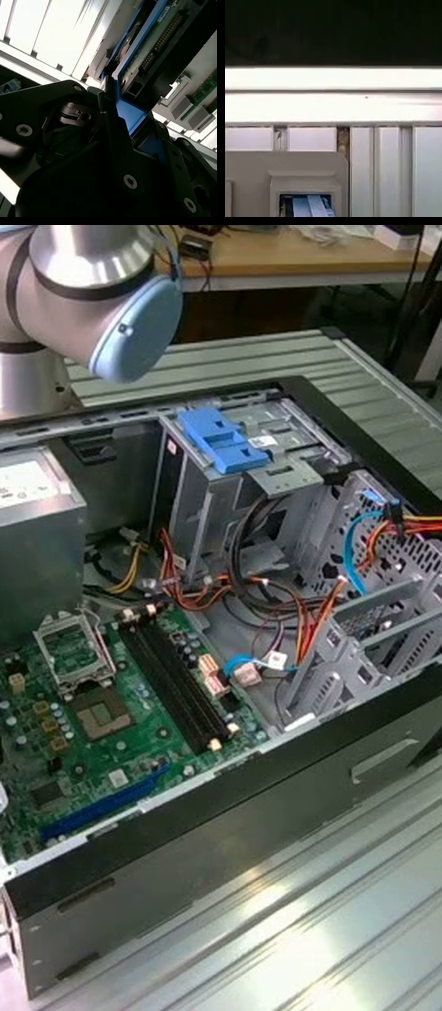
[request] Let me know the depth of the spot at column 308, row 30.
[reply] Around 44.1 inches.
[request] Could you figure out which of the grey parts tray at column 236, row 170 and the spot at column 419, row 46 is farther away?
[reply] The spot at column 419, row 46.
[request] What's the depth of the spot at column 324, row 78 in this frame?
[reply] Around 10.9 inches.
